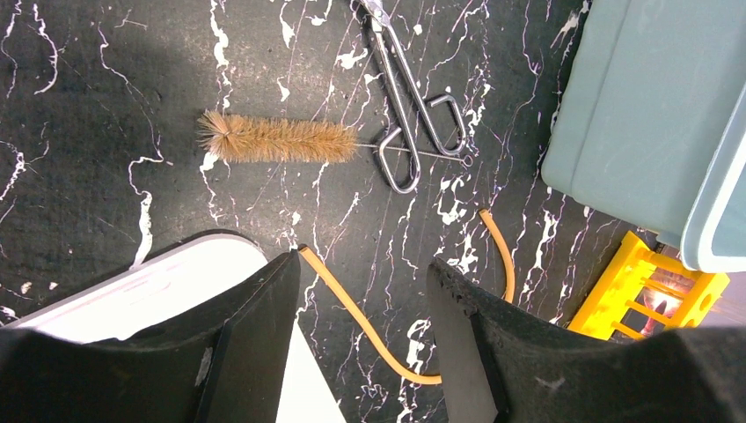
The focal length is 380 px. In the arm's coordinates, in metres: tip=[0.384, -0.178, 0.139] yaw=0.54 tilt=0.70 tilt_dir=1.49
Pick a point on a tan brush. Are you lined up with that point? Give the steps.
Tan brush: pixel (277, 139)
Spot straight below the gripper: (282, 188)
Offset right in the image ~ -0.006 m
Offset up in the image ~ 0.035 m
Image right, in the arm's axes = (cos(yaw), sin(yaw)) = (cos(0.54), sin(0.54)) = (0.858, 0.514)
Image up, in the arm's axes = (-sin(yaw), cos(yaw)) = (-0.514, 0.858)
Move = offset right * image right + offset up * image up = -0.006 * (0.858, 0.514) + 0.035 * (-0.514, 0.858) = (-0.023, 0.027) m
New position = tip + move = (0.384, -0.178) + (-0.023, 0.027) = (0.361, -0.151) m
Distance to move = sqrt((-0.023)**2 + 0.027**2) = 0.035 m
Lined up (within 0.02 m)? 0.035 >= 0.02, so no
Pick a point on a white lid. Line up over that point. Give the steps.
White lid: pixel (132, 291)
Spot straight below the gripper: (282, 188)
Offset right in the image ~ -0.095 m
Offset up in the image ~ -0.049 m
Image right, in the arm's axes = (cos(yaw), sin(yaw)) = (cos(0.54), sin(0.54)) = (0.858, 0.514)
Image up, in the arm's axes = (-sin(yaw), cos(yaw)) = (-0.514, 0.858)
Move = offset right * image right + offset up * image up = -0.095 * (0.858, 0.514) + (-0.049) * (-0.514, 0.858) = (-0.056, -0.091) m
New position = tip + move = (0.384, -0.178) + (-0.056, -0.091) = (0.328, -0.269) m
Distance to move = sqrt((-0.056)**2 + (-0.091)**2) = 0.107 m
Lined up to begin with (within 0.02 m)? 0.107 >= 0.02, so no
